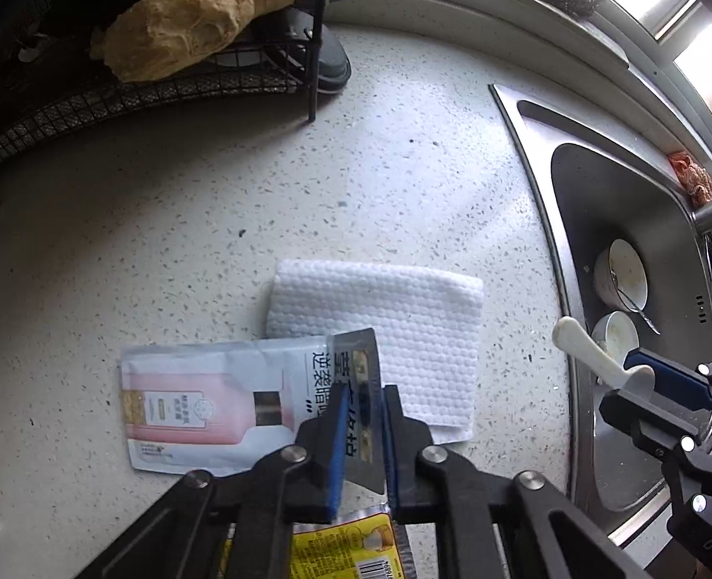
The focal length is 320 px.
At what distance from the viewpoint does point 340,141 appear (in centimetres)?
16.4

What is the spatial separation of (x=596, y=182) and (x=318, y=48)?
1.117ft

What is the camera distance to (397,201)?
159mm

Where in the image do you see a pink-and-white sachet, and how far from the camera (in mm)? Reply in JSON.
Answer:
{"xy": [213, 406], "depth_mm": 116}

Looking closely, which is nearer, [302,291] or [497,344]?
[302,291]

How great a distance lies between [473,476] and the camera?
0.203 ft

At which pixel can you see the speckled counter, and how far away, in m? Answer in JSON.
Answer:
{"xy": [253, 195], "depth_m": 0.146}

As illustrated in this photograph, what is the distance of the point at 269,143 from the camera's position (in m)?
0.16

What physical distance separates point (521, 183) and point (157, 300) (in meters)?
0.22

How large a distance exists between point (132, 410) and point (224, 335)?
0.06 meters

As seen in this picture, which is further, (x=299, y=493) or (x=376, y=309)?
(x=376, y=309)

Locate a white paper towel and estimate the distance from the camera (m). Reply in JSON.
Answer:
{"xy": [399, 335], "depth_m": 0.127}

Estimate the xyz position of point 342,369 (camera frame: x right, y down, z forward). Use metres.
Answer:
(-0.005, 0.030, 0.117)

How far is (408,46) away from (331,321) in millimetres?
240

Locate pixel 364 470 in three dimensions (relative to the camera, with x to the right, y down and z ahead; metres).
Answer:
(0.003, 0.063, 0.098)

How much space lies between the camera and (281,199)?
5.82 inches

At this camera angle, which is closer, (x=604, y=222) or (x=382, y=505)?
(x=382, y=505)

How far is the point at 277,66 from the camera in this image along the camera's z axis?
0.13 metres

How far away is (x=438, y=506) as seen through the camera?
0.06 m

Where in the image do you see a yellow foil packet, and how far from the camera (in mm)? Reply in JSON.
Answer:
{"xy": [347, 568], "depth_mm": 101}

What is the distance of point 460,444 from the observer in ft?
0.43
